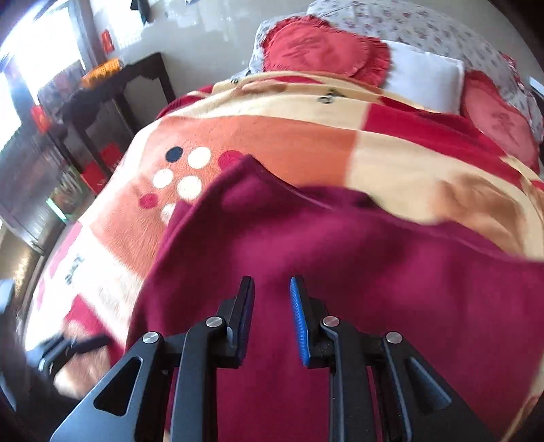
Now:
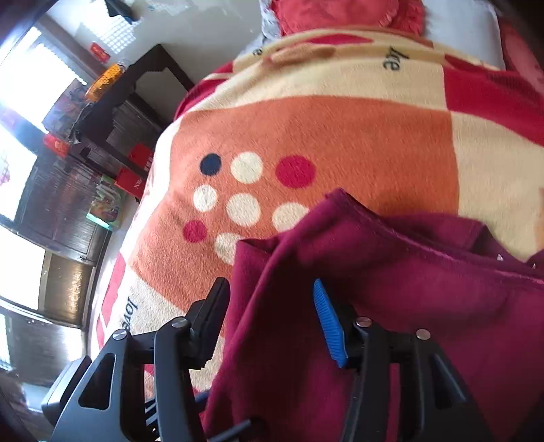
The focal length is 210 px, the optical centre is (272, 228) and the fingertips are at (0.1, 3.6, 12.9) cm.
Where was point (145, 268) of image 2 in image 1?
[99, 227]
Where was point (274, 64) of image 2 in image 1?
[242, 91]
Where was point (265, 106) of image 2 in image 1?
[224, 119]
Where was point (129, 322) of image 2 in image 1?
[72, 274]
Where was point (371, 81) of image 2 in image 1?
[304, 108]
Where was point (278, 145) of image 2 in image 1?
[225, 143]
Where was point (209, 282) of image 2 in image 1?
[149, 239]
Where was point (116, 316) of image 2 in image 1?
[62, 270]
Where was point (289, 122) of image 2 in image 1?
[236, 130]
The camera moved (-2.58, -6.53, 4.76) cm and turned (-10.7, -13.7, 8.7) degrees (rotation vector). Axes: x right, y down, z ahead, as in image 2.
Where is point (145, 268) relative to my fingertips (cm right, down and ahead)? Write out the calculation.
Match in image 1: (99, 227)
Lens distortion: noticeable, but triangulation still works here
Corrected for the turn = (99, 227) rotated by (10.7, 13.7, -8.7) degrees = (168, 210)
Disparity in y = 210 - 268 = -58 px
Pixels from centre = 210 - 228 = -18 px
Depth = (focal length * move down - pixels from centre * move ahead) / disparity = (210 * (-6.53) - (-18) * 4.76) / (-58) = (-1371.3 - (-85.68)) / (-58) = -1285.62 / (-58) = 22.2 cm
Right of the camera: about -15.9 cm
Down from the camera: about 4.9 cm
From the fingertips = (right, down, depth) - fingertips = (-15.9, 4.9, 22.2) - (0.1, 3.6, 12.9) = (-16.0, 1.3, 9.3) cm
Between the fingers? no
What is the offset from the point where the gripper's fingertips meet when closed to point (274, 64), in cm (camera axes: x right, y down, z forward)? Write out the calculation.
Match in image 1: (242, 91)
Lens distortion: too large to triangulate
Depth by eye: about 19.7 cm
Right of the camera: about 0.2 cm
Down from the camera: about -19.8 cm
From the fingertips = (right, down, depth) - fingertips = (0.2, -19.8, 19.7) - (0.1, 3.6, 12.9) = (0.1, -23.4, 6.8) cm
Between the fingers? no
